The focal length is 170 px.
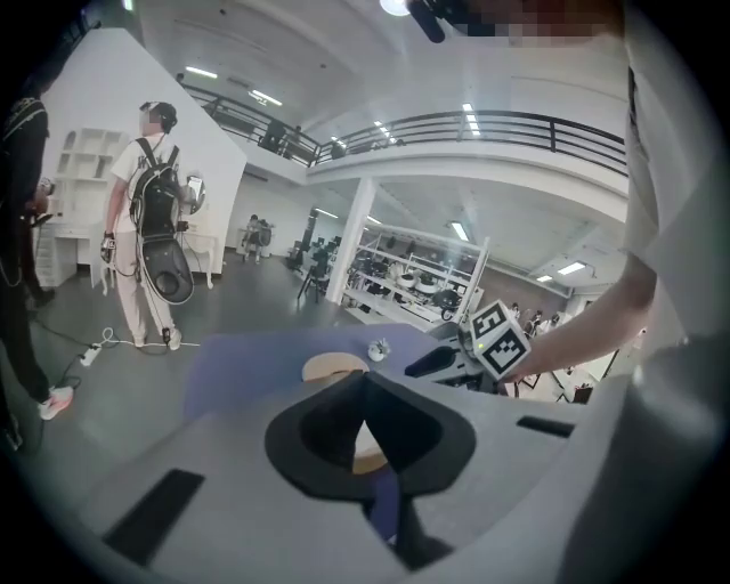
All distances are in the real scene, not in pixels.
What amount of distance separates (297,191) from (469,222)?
5330 mm

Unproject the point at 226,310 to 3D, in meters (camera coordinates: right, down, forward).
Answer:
(-1.672, 0.274, 1.770)

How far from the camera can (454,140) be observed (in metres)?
2.049

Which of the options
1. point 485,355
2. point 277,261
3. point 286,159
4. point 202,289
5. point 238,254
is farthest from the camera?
point 277,261

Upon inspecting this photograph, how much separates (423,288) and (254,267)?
150.59 inches

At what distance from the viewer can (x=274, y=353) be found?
1.595 feet

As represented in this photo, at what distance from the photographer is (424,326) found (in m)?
2.501

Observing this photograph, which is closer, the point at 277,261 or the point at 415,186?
the point at 415,186

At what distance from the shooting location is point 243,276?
2.999 meters

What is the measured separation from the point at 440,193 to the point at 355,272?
2374 mm

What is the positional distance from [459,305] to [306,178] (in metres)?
4.844

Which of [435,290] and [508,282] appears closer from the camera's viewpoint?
[435,290]

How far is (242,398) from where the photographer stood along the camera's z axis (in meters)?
0.305

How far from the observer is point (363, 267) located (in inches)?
114.98

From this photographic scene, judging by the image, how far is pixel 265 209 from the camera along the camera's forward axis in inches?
187.88

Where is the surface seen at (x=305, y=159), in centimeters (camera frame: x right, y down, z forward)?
(-172.8, -384.9, 425.9)

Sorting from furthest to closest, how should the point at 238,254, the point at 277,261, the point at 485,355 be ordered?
1. the point at 277,261
2. the point at 238,254
3. the point at 485,355

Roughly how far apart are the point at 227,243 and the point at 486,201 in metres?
6.694

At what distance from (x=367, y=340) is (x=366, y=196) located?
107.51 inches

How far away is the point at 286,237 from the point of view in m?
5.725

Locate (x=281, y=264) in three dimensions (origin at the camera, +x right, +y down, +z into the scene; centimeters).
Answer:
(-256.2, -76.2, 503.7)

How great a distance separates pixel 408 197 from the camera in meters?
3.836

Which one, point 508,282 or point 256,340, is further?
point 508,282
